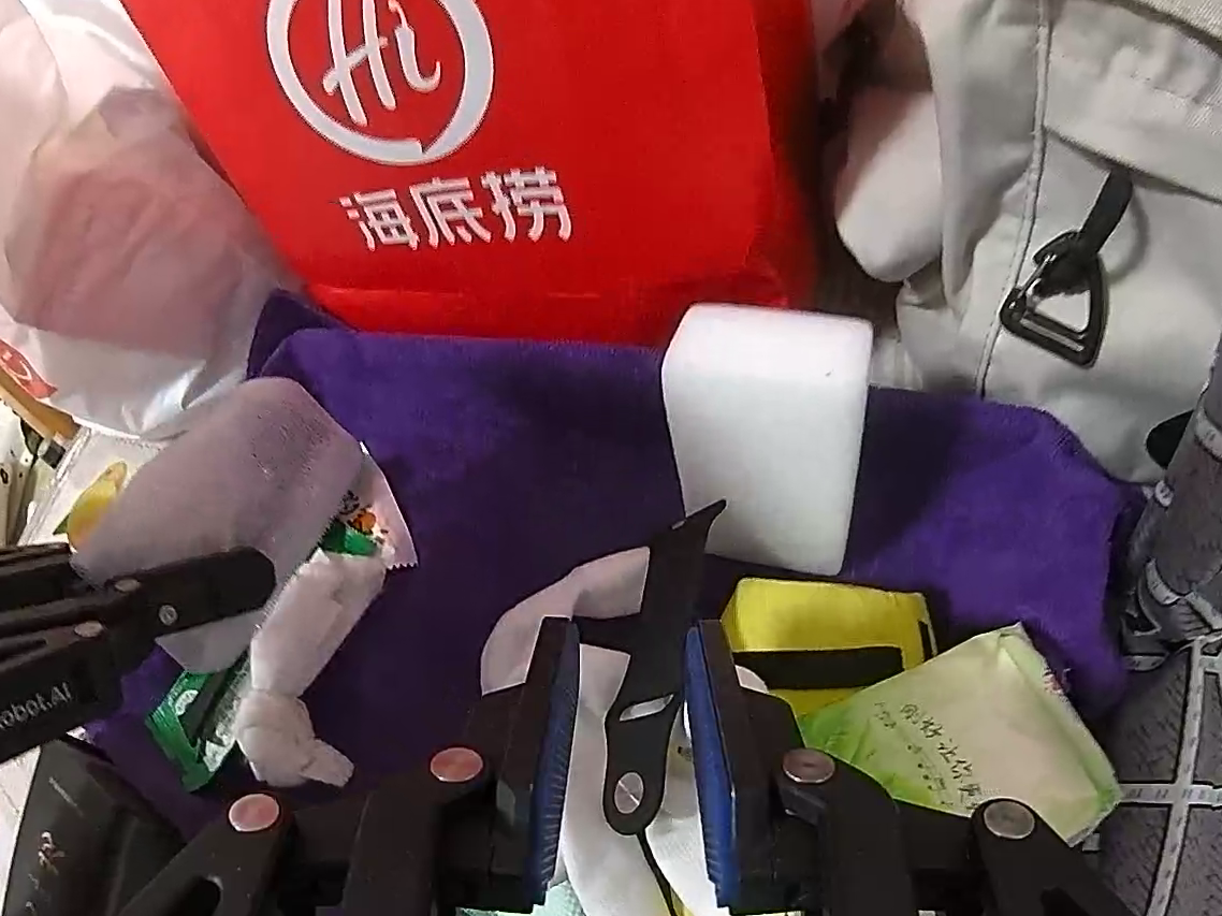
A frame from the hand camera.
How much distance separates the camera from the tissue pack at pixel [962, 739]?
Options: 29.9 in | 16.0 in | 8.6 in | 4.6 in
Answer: 4.6 in
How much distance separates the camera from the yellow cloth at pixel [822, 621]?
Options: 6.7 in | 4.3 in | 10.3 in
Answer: 6.7 in
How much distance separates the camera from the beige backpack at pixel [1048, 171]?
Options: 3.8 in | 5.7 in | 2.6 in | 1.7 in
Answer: 5.7 in
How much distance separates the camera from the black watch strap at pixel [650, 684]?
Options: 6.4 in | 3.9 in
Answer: 6.4 in
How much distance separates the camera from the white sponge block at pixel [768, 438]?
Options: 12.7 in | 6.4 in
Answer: 6.4 in
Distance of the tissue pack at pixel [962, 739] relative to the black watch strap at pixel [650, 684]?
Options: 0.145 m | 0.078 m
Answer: 0.078 m
